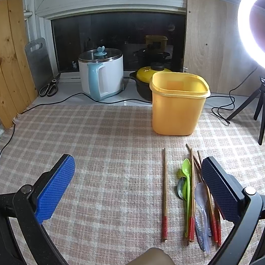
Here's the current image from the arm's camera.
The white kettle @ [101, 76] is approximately 16.1 cm in width.
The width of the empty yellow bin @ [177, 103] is 12.6 cm.
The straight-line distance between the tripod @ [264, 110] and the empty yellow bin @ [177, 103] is 29.2 cm.
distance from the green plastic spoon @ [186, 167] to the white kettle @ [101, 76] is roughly 38.5 cm
